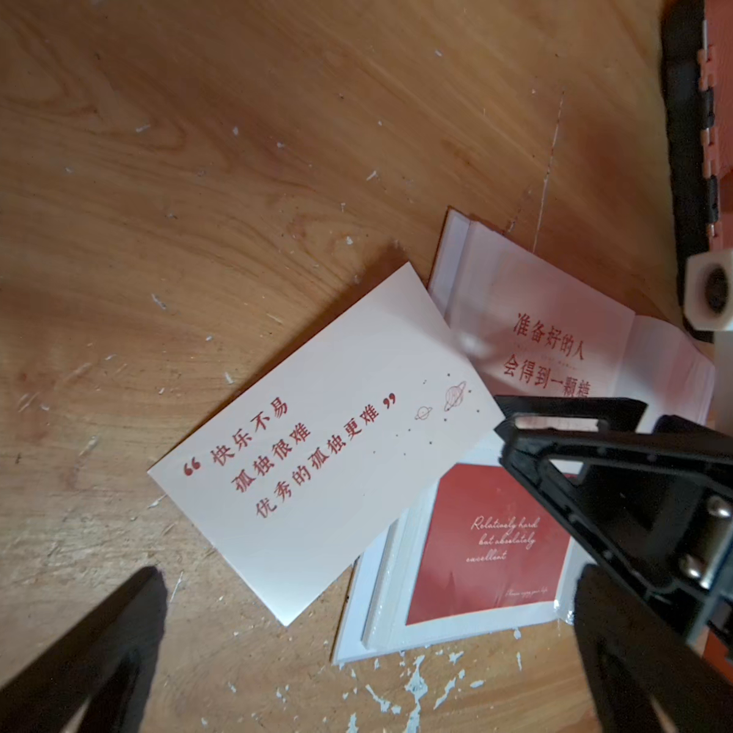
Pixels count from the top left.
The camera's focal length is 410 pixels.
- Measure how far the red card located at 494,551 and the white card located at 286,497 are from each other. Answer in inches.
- 6.2 inches
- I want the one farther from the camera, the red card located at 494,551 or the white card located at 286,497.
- the red card
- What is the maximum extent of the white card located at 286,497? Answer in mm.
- 153 millimetres
